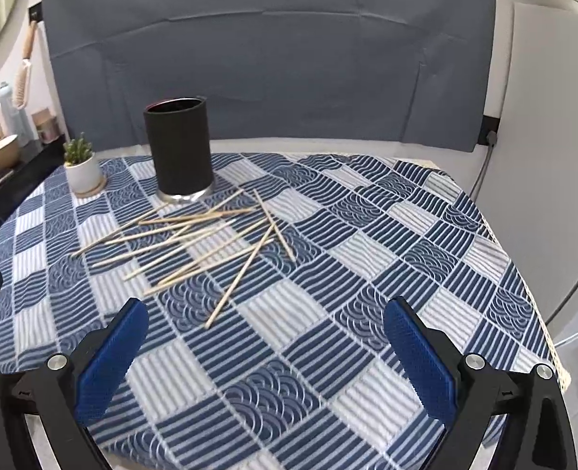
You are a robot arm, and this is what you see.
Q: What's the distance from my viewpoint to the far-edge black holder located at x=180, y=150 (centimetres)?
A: 43.0
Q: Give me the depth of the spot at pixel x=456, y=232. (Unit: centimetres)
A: 44.2
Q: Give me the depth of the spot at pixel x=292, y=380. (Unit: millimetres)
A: 261
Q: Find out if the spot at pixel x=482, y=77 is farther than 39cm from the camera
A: Yes
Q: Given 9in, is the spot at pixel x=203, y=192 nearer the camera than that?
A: No
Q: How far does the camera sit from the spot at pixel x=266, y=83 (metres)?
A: 0.591
